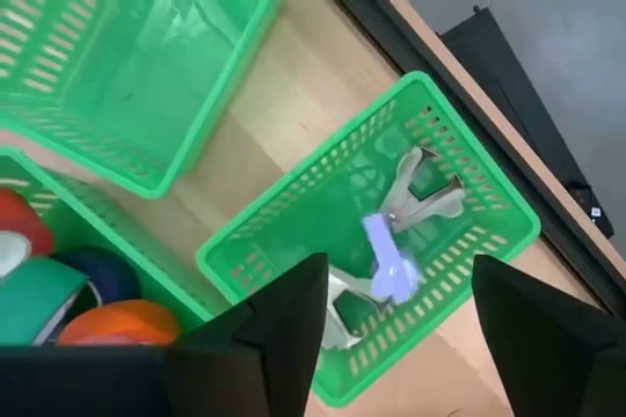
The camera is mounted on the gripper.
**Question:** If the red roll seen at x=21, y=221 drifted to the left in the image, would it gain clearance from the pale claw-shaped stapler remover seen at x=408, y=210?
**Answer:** Yes.

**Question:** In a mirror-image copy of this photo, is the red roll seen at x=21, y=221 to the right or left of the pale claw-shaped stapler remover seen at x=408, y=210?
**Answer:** Right.

